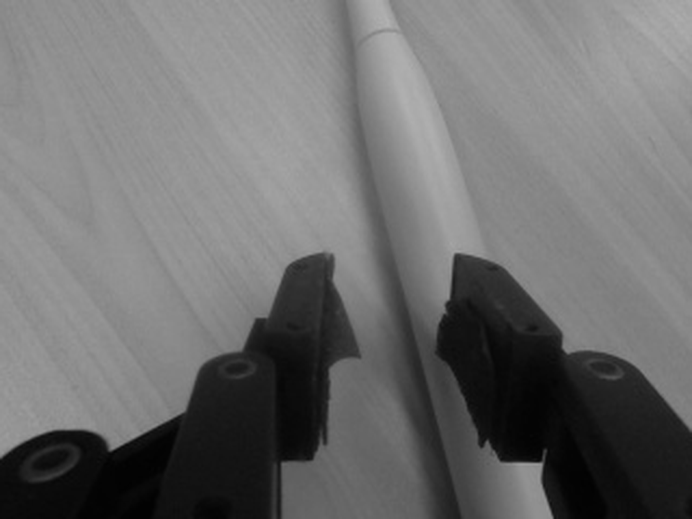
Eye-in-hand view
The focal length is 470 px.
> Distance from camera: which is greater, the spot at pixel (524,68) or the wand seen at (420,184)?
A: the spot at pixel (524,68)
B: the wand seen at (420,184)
A
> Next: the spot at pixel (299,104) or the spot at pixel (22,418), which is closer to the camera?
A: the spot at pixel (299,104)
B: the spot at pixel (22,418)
B
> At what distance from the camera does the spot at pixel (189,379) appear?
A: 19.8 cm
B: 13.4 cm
B
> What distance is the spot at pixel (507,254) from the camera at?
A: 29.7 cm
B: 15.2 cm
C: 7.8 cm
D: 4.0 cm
B
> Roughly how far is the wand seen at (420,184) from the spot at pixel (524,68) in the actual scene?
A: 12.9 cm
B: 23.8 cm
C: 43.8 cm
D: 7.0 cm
D
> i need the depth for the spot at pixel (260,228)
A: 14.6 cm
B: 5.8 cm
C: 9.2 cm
A
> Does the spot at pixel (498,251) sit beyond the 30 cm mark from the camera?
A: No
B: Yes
A
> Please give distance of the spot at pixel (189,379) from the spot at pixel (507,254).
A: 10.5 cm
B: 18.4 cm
A
